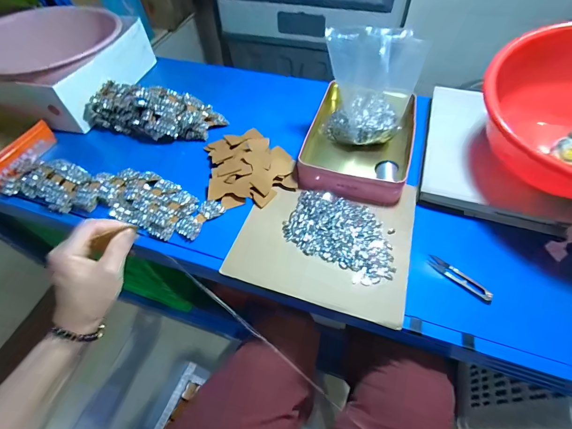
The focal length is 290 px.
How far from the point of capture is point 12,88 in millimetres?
773

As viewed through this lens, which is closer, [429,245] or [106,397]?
[429,245]

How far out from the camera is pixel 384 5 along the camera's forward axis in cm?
106.6

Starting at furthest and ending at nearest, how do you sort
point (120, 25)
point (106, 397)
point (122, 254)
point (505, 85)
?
point (106, 397), point (120, 25), point (505, 85), point (122, 254)

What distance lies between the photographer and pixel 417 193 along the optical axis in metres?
0.555

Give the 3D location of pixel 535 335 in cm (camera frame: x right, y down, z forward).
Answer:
(44.0, 21.4, 52.0)

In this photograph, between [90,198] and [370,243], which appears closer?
[370,243]

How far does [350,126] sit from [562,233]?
0.401 m

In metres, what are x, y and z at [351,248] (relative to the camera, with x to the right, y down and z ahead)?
(0.108, 0.056, 0.488)

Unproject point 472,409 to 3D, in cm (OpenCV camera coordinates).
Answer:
(48.7, 51.0, 76.9)

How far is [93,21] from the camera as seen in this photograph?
0.867 metres

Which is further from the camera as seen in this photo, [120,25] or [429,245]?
[120,25]

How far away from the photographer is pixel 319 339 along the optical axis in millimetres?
679

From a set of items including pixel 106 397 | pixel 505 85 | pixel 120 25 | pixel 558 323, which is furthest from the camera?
pixel 106 397

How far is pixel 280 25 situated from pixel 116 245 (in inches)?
48.88

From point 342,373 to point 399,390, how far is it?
24.3cm

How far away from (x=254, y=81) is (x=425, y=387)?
0.794 m

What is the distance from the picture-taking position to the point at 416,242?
68.3 centimetres

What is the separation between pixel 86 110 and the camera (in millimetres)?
700

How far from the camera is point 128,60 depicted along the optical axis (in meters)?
0.818

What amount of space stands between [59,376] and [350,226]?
1.370ft

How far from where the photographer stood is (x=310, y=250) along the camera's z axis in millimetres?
495

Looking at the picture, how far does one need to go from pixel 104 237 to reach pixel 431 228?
61.2 cm
